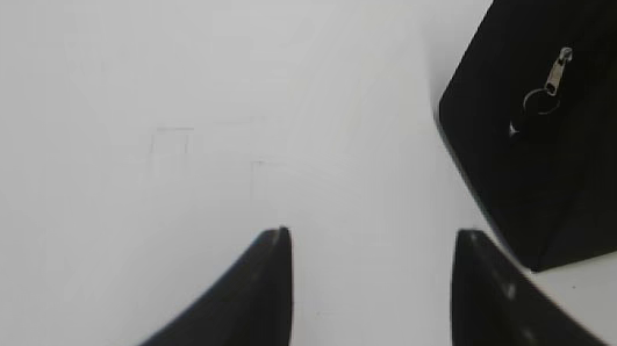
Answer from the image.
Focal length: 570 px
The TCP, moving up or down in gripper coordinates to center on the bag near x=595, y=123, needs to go 4.2 cm down.
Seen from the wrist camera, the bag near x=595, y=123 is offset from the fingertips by 12.5 cm to the right.
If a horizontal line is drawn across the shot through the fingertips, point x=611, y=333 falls below it.
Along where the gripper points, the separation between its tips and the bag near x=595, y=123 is 19.7 cm.
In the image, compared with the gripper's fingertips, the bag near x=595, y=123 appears higher.
